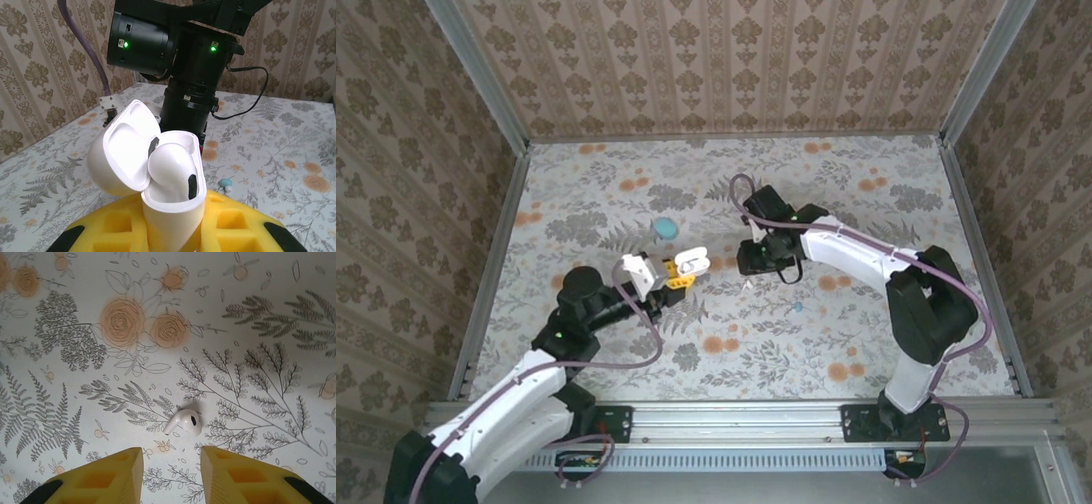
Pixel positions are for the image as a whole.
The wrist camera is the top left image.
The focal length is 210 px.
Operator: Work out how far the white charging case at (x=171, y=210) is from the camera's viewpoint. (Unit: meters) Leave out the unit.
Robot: 0.057
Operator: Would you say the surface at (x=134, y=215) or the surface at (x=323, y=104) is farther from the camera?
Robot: surface at (x=323, y=104)
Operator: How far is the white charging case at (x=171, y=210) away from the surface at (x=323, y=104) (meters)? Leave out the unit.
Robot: 0.694
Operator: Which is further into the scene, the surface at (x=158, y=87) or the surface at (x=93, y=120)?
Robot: surface at (x=158, y=87)
